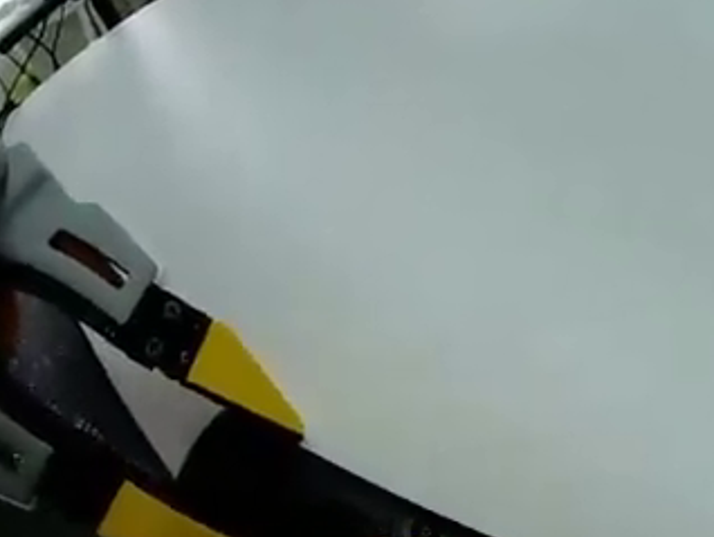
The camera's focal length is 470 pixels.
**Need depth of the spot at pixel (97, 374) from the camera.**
0.195 m.

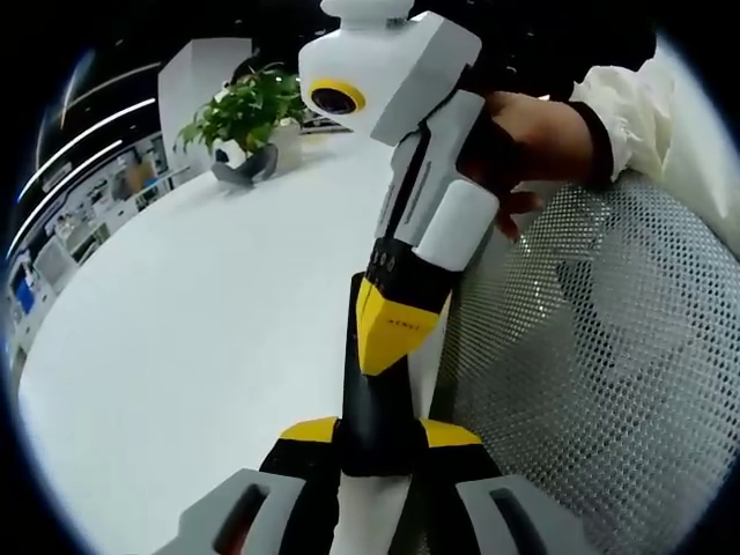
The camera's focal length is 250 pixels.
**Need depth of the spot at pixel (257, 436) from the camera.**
0.114 m.

